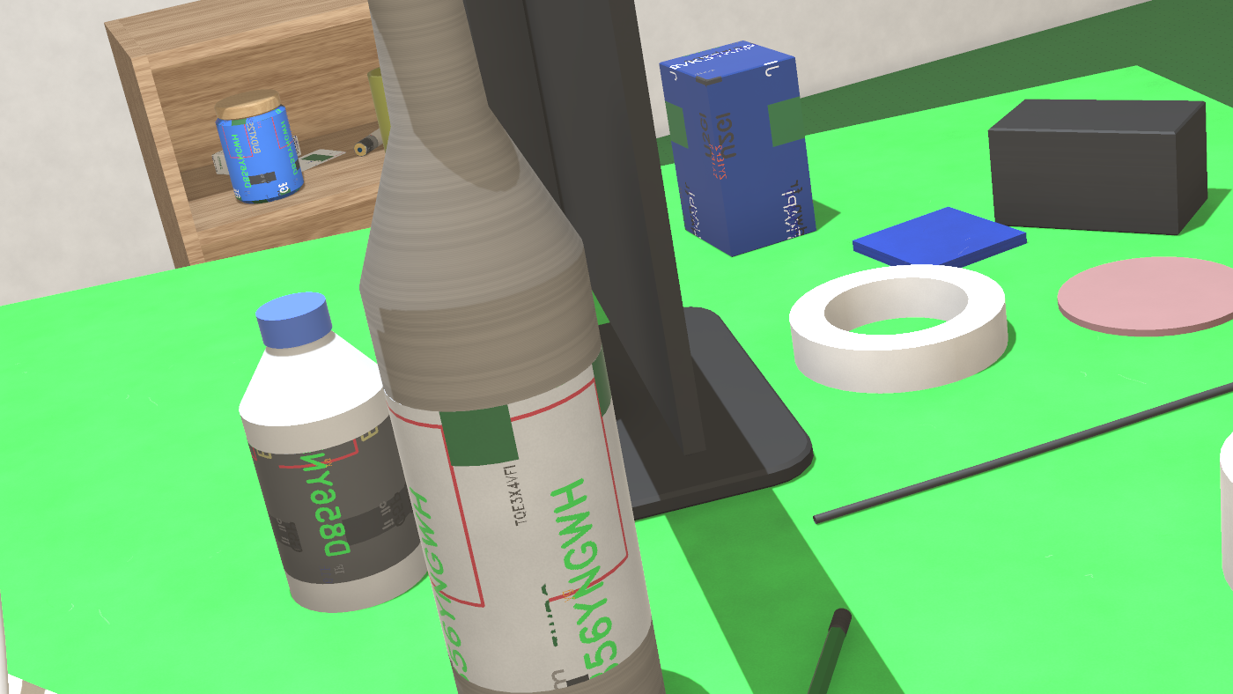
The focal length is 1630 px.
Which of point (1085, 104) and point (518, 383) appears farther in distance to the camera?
point (1085, 104)

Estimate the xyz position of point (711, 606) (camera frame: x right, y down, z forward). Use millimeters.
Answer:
(39, 107, 671)

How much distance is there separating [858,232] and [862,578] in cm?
41.0

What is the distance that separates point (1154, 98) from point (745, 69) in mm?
370

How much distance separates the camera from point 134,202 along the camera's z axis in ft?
12.149

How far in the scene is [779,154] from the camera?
3.366 feet

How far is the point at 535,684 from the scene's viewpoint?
56.5cm

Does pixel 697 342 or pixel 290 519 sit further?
pixel 697 342

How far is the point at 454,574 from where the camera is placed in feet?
1.825

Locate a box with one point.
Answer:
(739, 146)

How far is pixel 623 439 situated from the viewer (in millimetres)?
803

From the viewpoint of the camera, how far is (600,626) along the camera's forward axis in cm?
56.4

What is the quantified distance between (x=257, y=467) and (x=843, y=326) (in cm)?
34.7

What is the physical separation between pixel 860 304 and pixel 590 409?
388 mm

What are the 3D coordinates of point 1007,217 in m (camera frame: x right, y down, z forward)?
(0.241, -0.080, 1.003)

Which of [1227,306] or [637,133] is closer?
[637,133]

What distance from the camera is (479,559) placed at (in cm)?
54.7

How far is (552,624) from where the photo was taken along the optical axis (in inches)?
21.87
